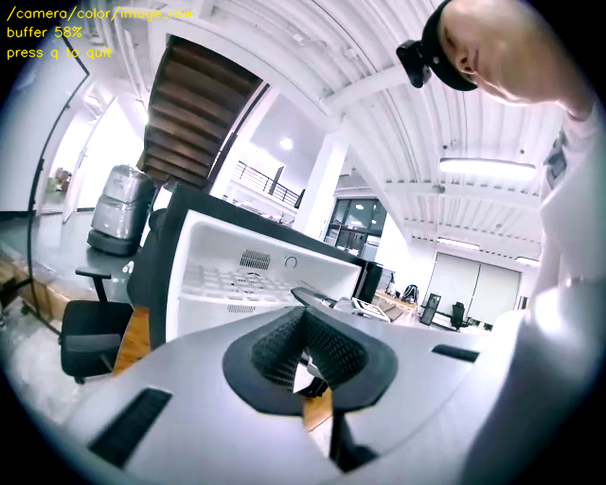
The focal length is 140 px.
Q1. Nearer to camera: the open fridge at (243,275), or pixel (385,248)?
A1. the open fridge at (243,275)

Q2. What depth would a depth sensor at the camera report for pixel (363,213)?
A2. 5.99 metres

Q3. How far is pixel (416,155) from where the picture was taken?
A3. 1.55 metres

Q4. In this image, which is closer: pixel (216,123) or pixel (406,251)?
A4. pixel (216,123)

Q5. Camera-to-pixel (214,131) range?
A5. 1.48 metres

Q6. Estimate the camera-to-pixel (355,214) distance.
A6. 6.21 metres

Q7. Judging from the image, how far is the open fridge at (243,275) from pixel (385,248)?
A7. 6.37 metres

